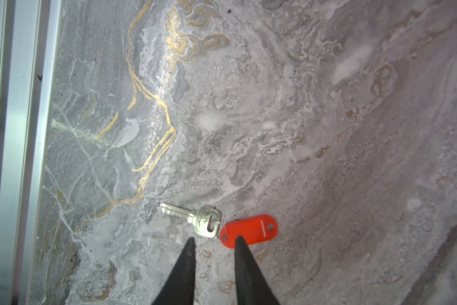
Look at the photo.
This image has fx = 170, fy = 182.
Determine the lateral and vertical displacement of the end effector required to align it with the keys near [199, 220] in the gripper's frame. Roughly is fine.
left 12mm; down 32mm
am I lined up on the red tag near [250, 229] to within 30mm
no
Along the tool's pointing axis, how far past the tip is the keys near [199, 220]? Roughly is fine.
approx. 45mm
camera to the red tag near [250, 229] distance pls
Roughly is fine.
approx. 145mm
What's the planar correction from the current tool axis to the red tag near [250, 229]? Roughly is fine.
right 32mm; down 34mm
